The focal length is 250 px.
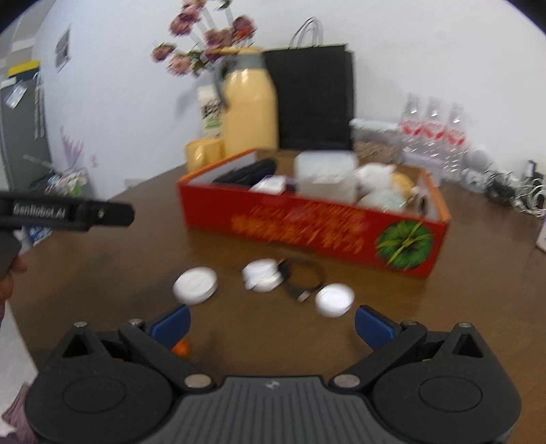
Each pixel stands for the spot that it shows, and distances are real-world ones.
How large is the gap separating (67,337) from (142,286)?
196mm

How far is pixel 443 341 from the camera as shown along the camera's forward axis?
75 mm

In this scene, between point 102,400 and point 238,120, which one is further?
point 238,120

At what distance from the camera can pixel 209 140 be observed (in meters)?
0.611

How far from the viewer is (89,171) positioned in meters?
1.413

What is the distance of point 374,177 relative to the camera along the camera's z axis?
30.1cm

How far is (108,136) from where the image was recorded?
45.05 inches

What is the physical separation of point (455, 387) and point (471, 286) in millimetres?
252

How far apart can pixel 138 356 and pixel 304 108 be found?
66.0 cm

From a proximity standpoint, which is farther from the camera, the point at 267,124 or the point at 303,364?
the point at 267,124

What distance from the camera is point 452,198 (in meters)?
0.449

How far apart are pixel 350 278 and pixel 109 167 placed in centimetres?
158.2

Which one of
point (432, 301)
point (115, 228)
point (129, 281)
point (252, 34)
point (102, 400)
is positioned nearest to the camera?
point (102, 400)

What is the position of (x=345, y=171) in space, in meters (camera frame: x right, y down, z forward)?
(0.073, -0.076, 0.244)

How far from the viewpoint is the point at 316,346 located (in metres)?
0.183

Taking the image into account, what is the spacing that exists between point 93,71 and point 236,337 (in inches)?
67.64

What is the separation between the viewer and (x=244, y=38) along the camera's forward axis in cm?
45.7

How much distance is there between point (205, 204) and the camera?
30.9 cm

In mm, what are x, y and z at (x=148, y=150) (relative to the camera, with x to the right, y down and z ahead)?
(-602, -462, 1058)

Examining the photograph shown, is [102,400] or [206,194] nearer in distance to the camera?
[102,400]

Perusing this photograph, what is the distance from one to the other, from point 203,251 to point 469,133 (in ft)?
2.360

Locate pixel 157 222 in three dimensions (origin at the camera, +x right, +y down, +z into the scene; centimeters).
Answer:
(-18.6, -3.9, 37.7)

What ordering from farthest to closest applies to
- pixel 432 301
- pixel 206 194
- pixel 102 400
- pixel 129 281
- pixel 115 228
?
pixel 115 228
pixel 206 194
pixel 129 281
pixel 432 301
pixel 102 400
